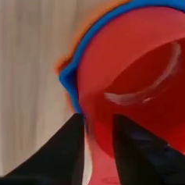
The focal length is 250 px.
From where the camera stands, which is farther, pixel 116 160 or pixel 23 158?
pixel 23 158

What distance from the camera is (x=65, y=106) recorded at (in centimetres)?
19.3

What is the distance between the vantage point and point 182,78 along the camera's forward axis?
150mm

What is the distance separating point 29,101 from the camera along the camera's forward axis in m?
0.19

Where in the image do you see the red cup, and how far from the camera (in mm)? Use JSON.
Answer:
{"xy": [172, 86], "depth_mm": 154}

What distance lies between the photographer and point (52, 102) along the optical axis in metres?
0.19

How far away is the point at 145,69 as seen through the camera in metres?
0.16

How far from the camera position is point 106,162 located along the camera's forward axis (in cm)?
11.5

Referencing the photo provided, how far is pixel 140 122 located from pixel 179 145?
0.074 ft

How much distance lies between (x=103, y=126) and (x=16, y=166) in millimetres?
135

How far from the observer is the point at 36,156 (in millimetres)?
67

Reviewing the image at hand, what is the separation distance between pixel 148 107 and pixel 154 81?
1.9 centimetres

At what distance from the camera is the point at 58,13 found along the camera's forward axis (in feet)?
0.54

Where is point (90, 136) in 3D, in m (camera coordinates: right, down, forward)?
(-0.001, 0.018, 0.106)

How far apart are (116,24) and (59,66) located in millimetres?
76

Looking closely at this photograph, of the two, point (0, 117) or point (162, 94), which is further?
point (0, 117)

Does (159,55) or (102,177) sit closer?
(102,177)

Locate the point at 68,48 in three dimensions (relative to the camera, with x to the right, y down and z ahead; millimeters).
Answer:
(-17, -31, 175)
